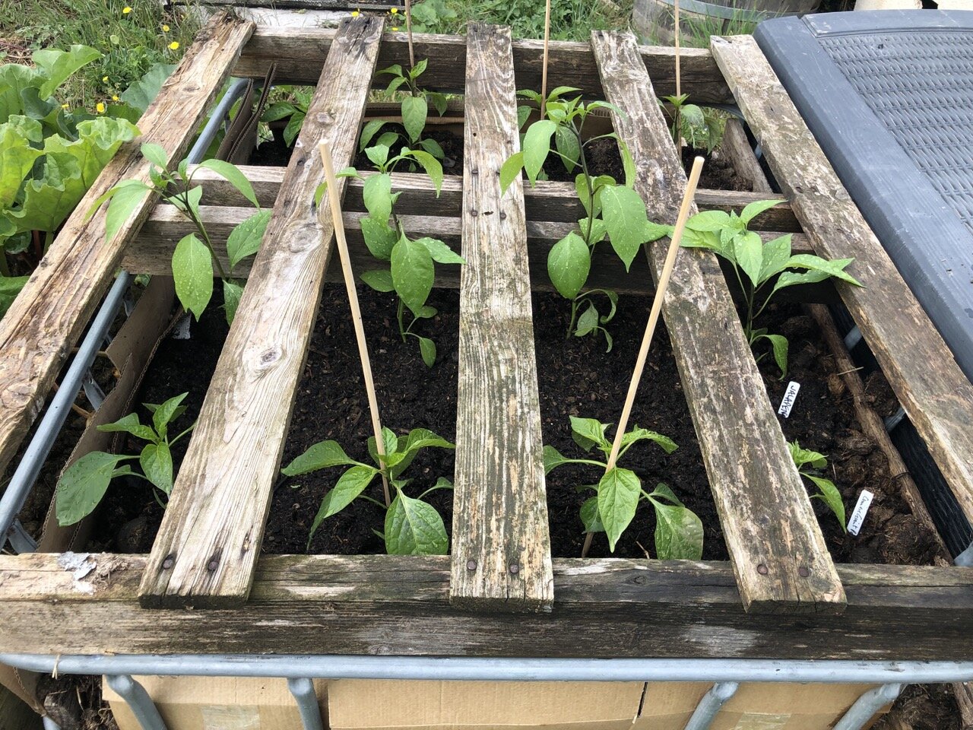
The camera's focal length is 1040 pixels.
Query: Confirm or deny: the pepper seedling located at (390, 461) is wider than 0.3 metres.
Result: no
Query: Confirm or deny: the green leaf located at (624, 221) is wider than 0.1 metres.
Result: no
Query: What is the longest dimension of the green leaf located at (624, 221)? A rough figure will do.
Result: 0.1 metres, roughly.
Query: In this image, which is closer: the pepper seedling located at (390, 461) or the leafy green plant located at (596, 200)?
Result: The pepper seedling is in front.
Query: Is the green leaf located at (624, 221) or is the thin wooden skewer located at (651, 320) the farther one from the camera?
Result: The more distant is the green leaf.
